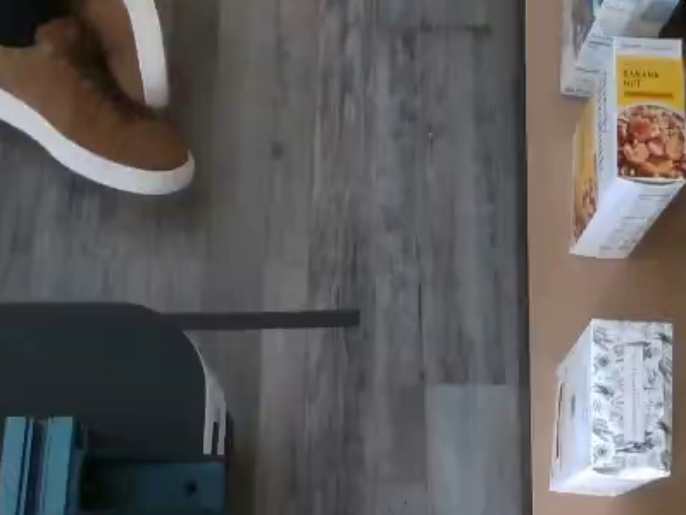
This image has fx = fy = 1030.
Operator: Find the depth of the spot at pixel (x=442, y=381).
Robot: 1068 millimetres
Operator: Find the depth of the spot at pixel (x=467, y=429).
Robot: 1052 millimetres
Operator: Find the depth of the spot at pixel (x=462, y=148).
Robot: 1148 millimetres
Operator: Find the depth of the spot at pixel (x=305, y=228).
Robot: 1131 millimetres
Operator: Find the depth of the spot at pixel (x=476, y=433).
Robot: 1050 millimetres
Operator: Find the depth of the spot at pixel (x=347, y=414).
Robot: 1065 millimetres
